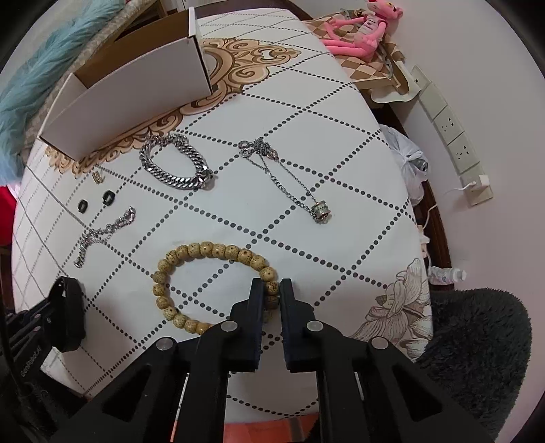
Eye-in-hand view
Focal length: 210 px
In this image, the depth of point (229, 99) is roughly 6 inches.
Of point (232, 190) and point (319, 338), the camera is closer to point (319, 338).
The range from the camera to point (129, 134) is 6 inches.
